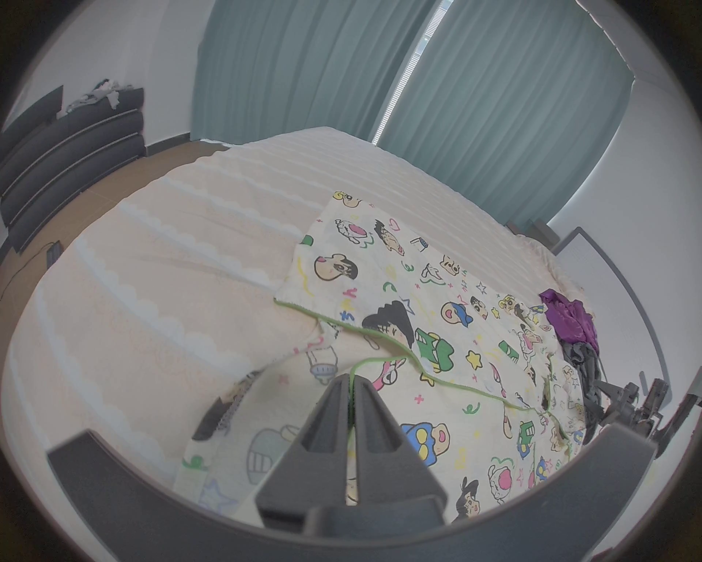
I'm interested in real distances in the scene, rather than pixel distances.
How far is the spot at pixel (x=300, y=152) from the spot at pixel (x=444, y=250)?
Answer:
412 mm
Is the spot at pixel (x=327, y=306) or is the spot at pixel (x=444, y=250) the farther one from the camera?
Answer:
the spot at pixel (x=444, y=250)
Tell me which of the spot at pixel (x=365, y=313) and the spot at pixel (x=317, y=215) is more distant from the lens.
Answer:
the spot at pixel (x=317, y=215)
